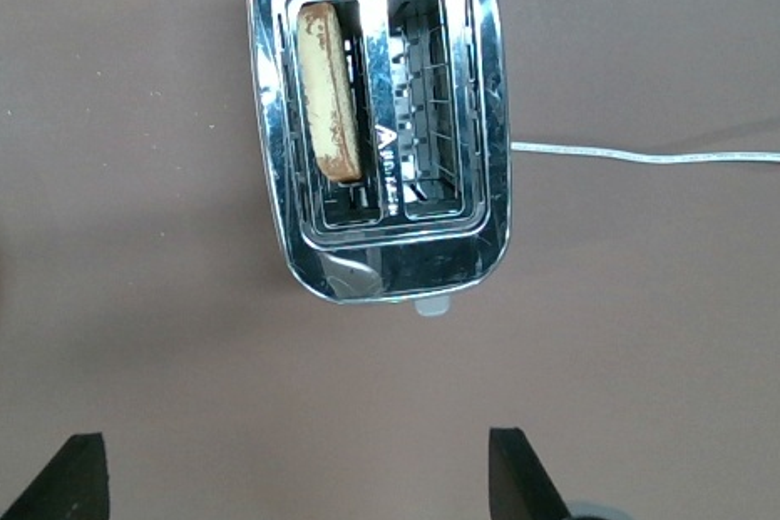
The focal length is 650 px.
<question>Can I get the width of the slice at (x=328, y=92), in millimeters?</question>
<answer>29 mm</answer>
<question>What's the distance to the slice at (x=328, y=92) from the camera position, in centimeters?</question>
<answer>39.9 cm</answer>
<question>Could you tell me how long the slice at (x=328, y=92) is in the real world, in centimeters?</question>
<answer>11.2 cm</answer>
